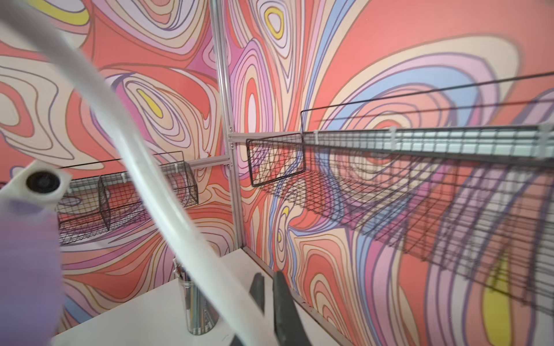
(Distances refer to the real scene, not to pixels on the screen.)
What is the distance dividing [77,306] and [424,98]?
1.013 meters

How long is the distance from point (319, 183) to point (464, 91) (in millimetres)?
301

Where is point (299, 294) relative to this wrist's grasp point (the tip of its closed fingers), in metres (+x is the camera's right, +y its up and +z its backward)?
(0.100, -0.314, -0.524)

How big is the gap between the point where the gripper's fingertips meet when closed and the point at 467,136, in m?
0.291

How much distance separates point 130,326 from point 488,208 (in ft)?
2.658

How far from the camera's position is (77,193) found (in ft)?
1.820

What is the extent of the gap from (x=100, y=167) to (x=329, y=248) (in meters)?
0.703

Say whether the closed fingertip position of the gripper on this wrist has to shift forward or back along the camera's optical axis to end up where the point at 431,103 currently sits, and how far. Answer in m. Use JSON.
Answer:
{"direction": "forward", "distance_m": 0.199}

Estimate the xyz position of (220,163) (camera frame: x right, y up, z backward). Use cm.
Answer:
(-19.1, 3.5, -79.3)

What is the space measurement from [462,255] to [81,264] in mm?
928

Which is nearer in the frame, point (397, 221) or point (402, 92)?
point (402, 92)

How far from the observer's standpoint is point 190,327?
0.499 meters

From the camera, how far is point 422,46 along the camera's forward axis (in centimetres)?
29.3

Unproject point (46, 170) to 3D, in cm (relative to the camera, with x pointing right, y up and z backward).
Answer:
(-21.9, 0.2, -19.1)

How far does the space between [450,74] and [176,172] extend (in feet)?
2.396

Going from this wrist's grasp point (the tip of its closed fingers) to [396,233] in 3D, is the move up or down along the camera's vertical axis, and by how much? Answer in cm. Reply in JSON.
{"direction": "down", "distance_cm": 5.6}

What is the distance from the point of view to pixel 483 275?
10.87 inches

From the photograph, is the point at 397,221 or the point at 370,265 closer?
the point at 397,221

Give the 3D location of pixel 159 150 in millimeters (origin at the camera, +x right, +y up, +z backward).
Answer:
(-375, 71, -674)

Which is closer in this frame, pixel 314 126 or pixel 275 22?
pixel 314 126

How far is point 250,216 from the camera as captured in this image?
0.816 meters

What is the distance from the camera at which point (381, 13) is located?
1.084 feet

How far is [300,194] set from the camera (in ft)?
1.855

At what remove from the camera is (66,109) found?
1.749 feet

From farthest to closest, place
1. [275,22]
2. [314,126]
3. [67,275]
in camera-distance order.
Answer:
[67,275] → [275,22] → [314,126]

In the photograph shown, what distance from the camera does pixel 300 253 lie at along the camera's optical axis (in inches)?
23.55

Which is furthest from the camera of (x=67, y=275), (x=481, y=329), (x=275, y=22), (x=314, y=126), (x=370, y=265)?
(x=67, y=275)
